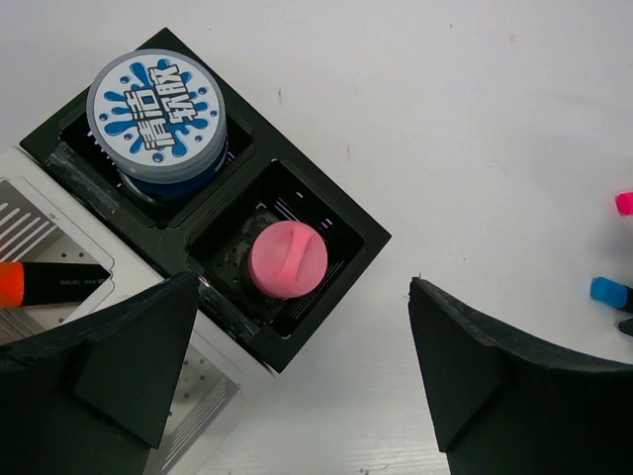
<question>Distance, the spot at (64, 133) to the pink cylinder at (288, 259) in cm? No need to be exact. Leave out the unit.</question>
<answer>14</answer>
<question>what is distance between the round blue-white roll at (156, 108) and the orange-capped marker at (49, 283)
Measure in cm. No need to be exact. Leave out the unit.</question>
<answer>15</answer>
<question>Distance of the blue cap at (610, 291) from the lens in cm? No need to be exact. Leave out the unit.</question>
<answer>41</answer>
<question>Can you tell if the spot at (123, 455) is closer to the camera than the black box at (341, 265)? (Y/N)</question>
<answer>Y</answer>
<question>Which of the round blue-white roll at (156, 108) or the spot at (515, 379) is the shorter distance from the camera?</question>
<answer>spot at (515, 379)</answer>
